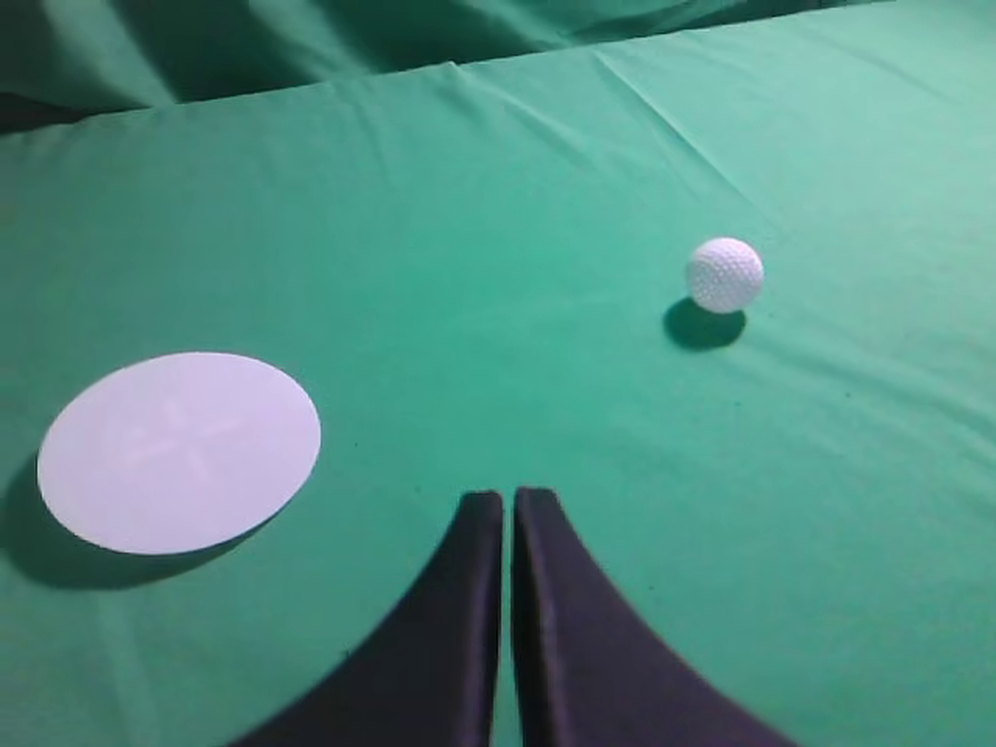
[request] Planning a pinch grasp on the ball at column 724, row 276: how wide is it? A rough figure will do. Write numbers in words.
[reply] four centimetres
